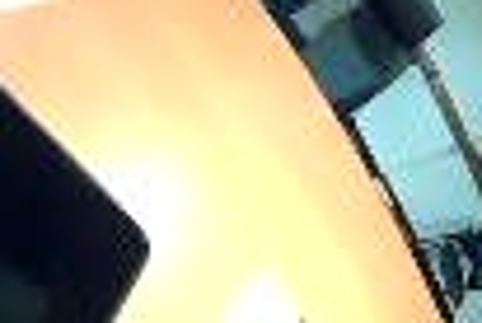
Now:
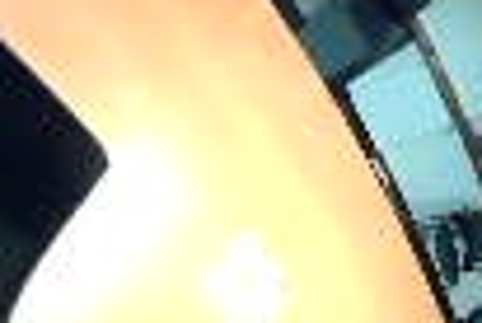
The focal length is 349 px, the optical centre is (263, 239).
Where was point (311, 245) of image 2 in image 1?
[324, 280]
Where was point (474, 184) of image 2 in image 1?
[478, 204]
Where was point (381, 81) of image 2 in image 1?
[385, 105]
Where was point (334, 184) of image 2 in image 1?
[345, 215]
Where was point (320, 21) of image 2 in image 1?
[326, 48]
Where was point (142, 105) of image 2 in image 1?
[154, 143]
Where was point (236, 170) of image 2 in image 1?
[249, 207]
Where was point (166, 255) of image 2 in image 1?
[182, 299]
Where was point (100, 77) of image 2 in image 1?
[111, 115]
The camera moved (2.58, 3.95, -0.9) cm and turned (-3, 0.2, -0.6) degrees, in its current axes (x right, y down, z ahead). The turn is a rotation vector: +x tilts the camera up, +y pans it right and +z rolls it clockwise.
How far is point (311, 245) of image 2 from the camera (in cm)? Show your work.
Same point in image 1: (324, 280)
Lens distortion: small
Without the rotation = (324, 280) rotated by (3, -0.2, 0.6) degrees = (322, 262)
Parallax in y = 262 - 245 = 17 px
Pixels from centre = 262 - 239 = 23 px
Depth = (focal length × move down - pixels from centre × move ahead) / parallax = (349 × 3.95 - 23 × (-0.9)) / 17 = (1378.55 - (-20.7)) / 17 = 1399.25 / 17 = 82.3 cm
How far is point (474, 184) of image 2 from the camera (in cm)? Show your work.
Same point in image 1: (478, 204)
Lens distortion: too large to triangulate
Depth by eye ≈ 257.7 cm
